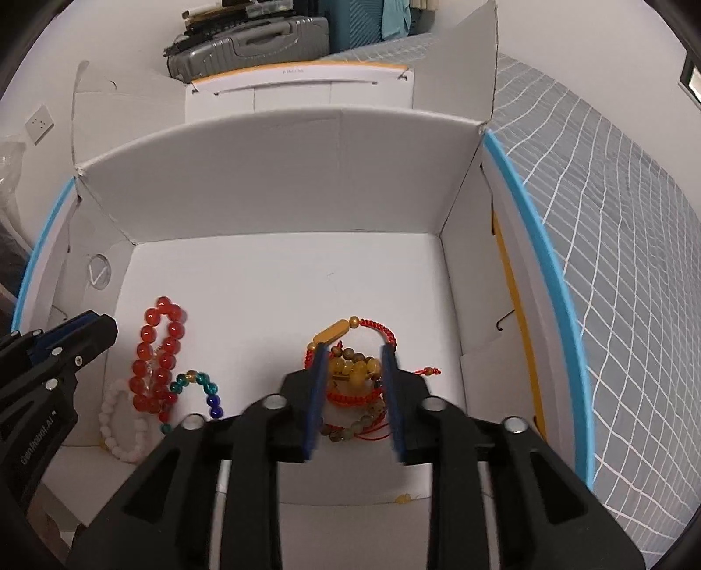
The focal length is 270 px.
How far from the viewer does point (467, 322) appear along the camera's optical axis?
0.183m

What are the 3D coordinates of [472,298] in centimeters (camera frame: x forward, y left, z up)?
(17.6, -8.0, -0.9)

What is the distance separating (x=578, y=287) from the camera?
232 mm

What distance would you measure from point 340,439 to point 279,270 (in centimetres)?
13.8

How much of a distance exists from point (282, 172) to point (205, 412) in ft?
0.602

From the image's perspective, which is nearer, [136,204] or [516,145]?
[136,204]

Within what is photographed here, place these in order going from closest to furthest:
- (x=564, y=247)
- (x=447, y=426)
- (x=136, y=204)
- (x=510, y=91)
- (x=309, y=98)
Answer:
(x=447, y=426)
(x=136, y=204)
(x=564, y=247)
(x=309, y=98)
(x=510, y=91)

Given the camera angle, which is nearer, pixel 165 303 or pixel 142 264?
pixel 165 303

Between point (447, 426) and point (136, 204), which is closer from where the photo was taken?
point (447, 426)

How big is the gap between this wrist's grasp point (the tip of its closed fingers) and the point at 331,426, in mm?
66

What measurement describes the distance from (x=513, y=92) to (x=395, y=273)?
709mm

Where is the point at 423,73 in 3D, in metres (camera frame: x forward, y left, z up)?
(0.257, -0.084, 0.269)

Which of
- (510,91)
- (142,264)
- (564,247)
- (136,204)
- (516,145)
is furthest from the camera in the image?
(510,91)

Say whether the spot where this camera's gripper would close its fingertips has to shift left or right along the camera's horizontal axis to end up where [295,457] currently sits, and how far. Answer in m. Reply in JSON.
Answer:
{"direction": "left", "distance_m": 0.019}

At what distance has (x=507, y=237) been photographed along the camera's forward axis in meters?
0.128

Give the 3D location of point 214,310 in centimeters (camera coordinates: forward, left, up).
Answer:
(19.8, 11.6, -2.0)

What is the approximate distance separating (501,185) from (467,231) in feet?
0.177

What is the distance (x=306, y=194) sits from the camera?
19.4 cm

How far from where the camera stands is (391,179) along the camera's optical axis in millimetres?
183

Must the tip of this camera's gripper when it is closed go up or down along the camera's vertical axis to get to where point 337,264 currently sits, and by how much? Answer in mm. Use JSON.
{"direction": "up", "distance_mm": 54}

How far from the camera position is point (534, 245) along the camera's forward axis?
0.104 m

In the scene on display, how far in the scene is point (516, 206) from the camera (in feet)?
0.380

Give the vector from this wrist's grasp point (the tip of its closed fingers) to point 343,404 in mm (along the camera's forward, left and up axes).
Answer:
(36, 10, -42)

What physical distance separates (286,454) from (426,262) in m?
0.192

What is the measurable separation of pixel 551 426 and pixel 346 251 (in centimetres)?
19.4

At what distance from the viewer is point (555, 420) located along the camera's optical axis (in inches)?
3.18

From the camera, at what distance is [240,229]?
0.224 m
